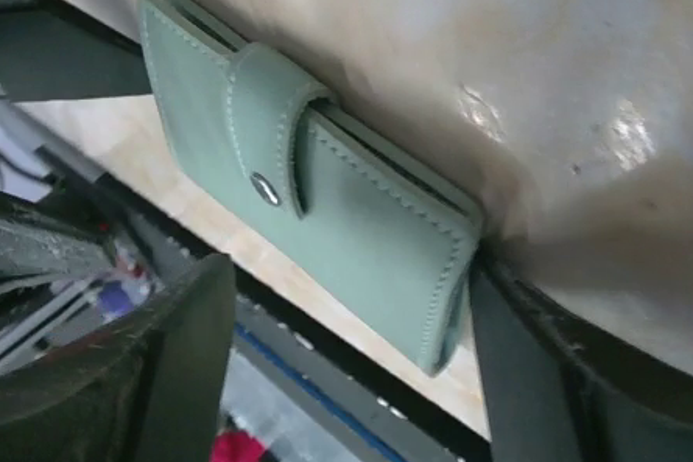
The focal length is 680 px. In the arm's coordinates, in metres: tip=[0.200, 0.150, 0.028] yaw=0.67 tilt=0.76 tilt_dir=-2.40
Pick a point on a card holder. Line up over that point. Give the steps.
Card holder: at (372, 223)
Where the gripper would land: (366, 253)
Gap right in the image: about 0.000 m
Gap up in the image: about 0.011 m
Image right, in the arm's axes = (cos(yaw), sin(yaw)) = (cos(0.67), sin(0.67)) = (0.784, 0.621)
Image up, in the arm's axes = (-sin(yaw), cos(yaw)) = (-0.621, 0.784)
Move = gap right * image right + gap up * image up = 0.000 * (0.784, 0.621) + 0.011 * (-0.621, 0.784) = (-0.007, 0.009) m
Target = tip + move = (0.200, 0.150) + (-0.007, 0.009) = (0.193, 0.159) m
Distance to move = sqrt((-0.007)^2 + 0.009^2) = 0.011 m
Lined up before the move (within 0.02 m)? 0.011 < 0.02, so yes
